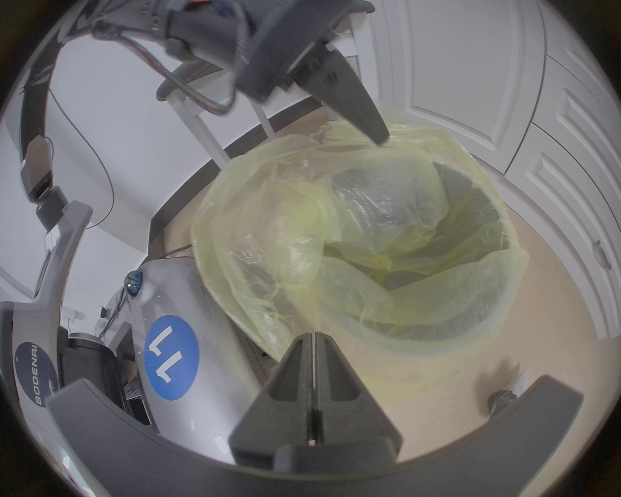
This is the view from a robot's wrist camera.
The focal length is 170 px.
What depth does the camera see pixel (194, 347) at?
From the lens, pixel (194, 347) is about 13.6 centimetres away.
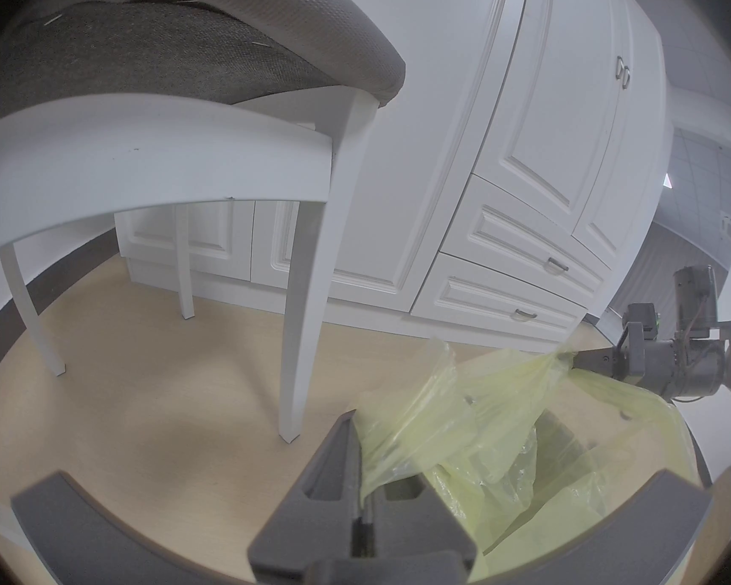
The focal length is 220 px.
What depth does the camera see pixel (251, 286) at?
From the lens, pixel (251, 286) is about 49.3 centimetres away.
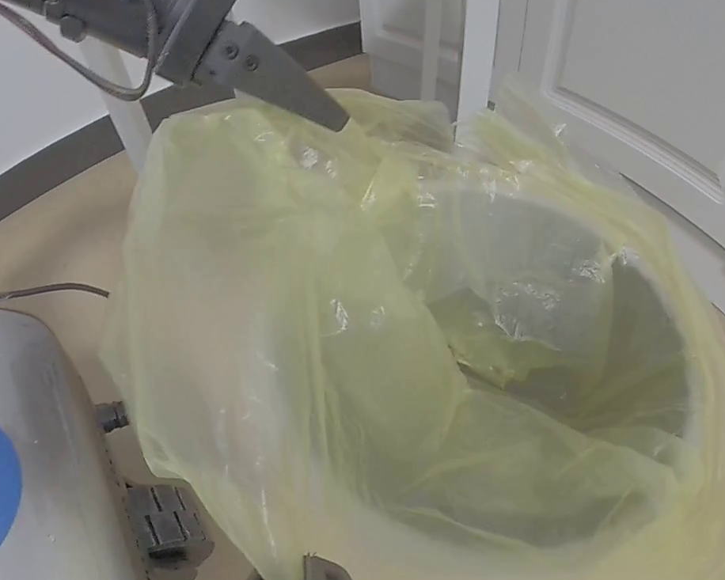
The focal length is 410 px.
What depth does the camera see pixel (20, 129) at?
From the lens, pixel (20, 129) is about 65.8 centimetres away.
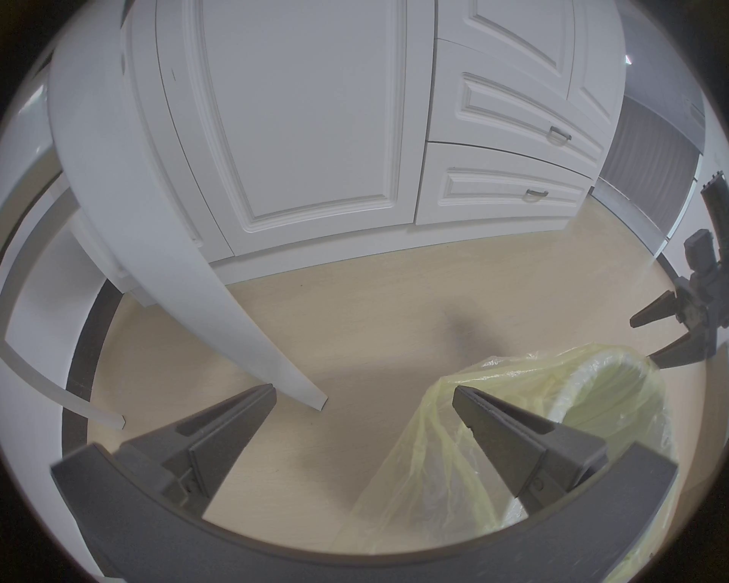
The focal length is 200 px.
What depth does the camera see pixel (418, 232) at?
From the lens, pixel (418, 232) is about 46.2 centimetres away.
